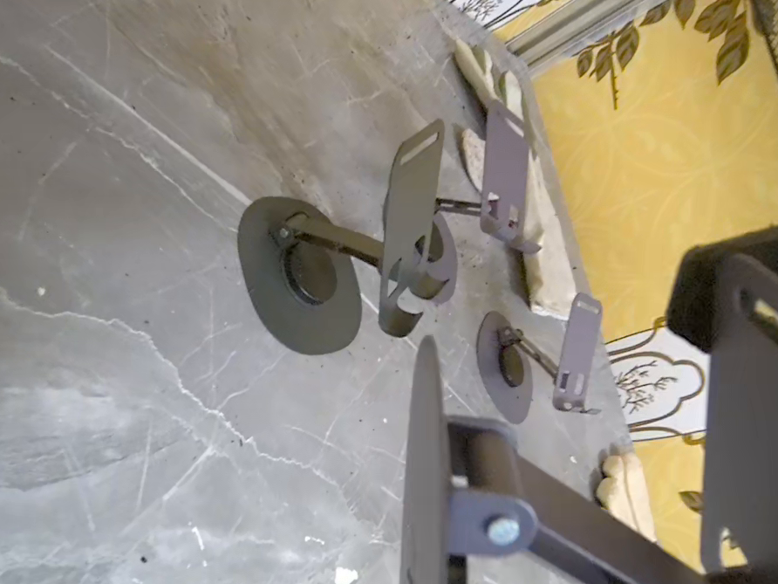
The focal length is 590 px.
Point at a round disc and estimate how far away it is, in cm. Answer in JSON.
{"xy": [310, 324], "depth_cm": 30.9}
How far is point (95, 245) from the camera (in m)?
0.23
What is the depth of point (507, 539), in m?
0.08
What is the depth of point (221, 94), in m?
0.30
